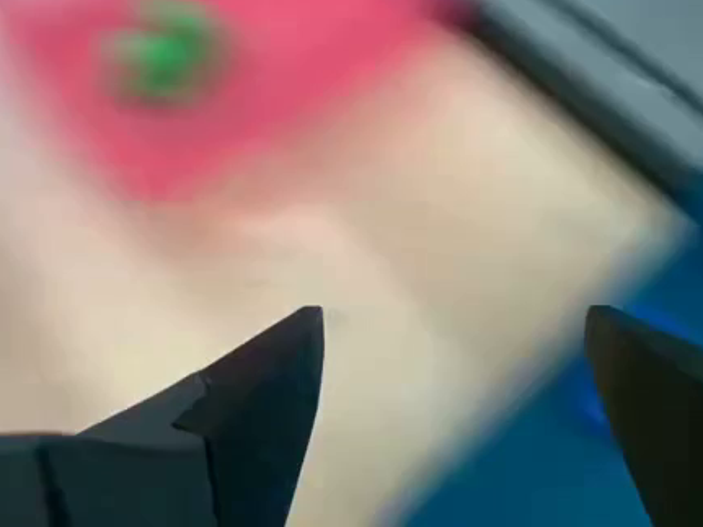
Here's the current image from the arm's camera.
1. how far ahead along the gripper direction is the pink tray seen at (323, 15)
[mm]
283 mm
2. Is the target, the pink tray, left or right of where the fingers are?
left
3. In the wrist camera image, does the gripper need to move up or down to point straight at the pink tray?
up
